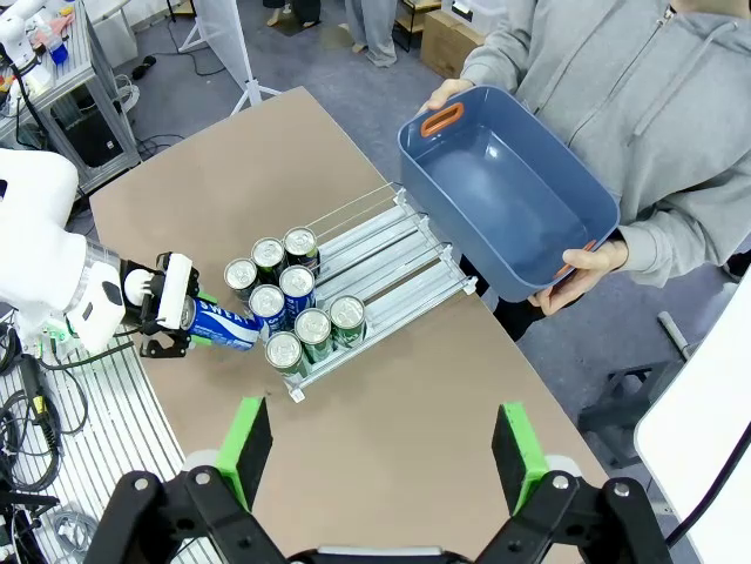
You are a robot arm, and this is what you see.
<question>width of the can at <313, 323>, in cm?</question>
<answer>About 5 cm.</answer>
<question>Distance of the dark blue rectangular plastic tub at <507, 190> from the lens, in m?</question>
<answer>About 0.60 m.</answer>
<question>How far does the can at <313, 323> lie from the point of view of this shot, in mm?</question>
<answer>About 585 mm.</answer>
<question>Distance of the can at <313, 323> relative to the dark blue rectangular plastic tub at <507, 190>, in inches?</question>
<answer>About 14 in.</answer>
